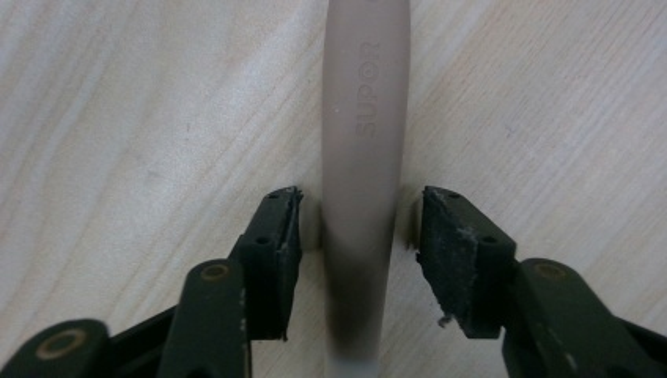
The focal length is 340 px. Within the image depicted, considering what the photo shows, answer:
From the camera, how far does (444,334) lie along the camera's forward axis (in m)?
0.117

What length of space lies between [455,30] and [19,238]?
15.0 cm

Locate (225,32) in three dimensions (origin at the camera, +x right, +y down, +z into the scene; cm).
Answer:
(-3.2, -4.7, 10.1)

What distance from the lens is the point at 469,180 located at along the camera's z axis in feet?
0.361

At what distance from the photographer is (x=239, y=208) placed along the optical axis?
108 mm

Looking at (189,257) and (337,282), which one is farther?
(189,257)

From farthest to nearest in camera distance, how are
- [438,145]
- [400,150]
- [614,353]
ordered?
[438,145] > [400,150] > [614,353]

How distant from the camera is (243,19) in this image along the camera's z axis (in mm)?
101

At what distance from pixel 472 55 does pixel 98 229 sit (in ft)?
0.424

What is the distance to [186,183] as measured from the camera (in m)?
0.107

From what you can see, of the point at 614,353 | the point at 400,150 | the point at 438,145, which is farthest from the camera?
the point at 438,145

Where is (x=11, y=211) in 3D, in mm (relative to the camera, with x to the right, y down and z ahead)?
(-100, 7, 106)

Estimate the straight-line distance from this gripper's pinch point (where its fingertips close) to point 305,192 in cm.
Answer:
2.0

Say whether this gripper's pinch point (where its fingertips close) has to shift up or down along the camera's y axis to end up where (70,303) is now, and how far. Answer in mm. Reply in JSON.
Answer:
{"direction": "down", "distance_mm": 30}

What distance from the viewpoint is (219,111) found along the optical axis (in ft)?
0.342

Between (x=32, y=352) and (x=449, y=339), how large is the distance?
111 mm

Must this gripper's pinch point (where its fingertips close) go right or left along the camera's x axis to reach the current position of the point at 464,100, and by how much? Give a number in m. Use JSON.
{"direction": "right", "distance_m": 0.031}

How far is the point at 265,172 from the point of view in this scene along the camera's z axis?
10.7 centimetres

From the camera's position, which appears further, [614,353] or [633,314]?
[633,314]

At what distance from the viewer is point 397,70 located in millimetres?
79

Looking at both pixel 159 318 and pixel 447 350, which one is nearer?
pixel 159 318

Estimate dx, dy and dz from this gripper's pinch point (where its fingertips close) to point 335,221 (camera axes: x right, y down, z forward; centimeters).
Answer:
(-0.9, 0.0, -2.9)

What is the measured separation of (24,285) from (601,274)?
0.191 m

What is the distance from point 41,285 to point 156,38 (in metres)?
0.087

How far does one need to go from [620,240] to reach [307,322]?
110mm

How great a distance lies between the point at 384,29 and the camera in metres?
0.076

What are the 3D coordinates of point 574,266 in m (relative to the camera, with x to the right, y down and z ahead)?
(0.082, 0.026, 0.116)
